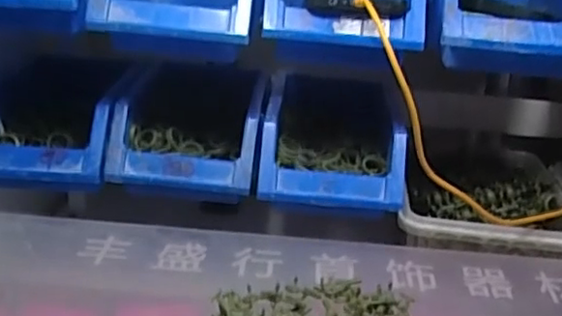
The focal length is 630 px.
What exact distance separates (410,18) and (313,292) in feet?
0.704

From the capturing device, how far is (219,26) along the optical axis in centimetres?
47.3

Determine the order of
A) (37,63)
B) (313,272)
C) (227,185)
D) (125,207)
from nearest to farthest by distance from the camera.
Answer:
1. (313,272)
2. (227,185)
3. (37,63)
4. (125,207)

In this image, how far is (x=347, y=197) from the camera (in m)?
0.514

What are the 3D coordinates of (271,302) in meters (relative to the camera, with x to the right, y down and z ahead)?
(-0.006, 0.097, 0.422)

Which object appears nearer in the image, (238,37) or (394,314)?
(394,314)

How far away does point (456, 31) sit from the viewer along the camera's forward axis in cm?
45.8

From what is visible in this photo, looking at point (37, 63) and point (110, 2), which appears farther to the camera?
point (37, 63)

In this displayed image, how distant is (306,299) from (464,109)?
0.313m

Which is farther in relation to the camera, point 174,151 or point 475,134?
point 475,134

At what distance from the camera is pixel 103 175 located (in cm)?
52.1

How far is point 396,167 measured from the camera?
52.1 centimetres

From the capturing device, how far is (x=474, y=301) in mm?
449

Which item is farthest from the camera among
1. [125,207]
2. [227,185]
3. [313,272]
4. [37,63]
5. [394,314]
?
[125,207]

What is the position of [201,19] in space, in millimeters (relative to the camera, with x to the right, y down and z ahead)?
(-60, -105, 477)

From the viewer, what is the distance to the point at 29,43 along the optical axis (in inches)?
24.04

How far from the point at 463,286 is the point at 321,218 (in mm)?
300

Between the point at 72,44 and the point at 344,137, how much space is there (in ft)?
0.936

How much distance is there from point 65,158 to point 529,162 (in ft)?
1.490

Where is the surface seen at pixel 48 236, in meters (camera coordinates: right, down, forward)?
(-0.179, 0.060, 0.491)

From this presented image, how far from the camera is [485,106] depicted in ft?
2.116

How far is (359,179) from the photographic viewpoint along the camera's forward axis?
521mm

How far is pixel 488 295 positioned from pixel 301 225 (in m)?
0.312
